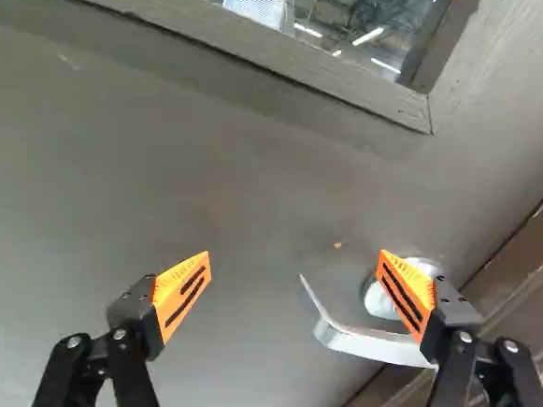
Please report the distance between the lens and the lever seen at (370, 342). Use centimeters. It's about 16.0 centimeters away.
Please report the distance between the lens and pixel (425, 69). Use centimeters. It's about 13.6 centimeters away.
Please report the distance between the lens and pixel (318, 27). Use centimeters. It's about 13.7 centimeters away.
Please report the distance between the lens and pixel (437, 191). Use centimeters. It's about 17.6 centimeters away.
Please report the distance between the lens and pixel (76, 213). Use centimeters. It's about 19.8 centimeters away.
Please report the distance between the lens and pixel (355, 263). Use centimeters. It's about 21.3 centimeters away.
